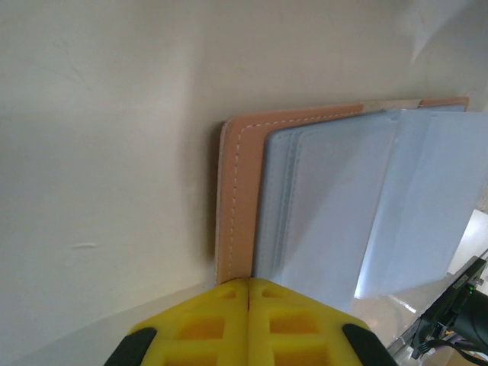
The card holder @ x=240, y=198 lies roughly 3 centimetres from the fingertips.
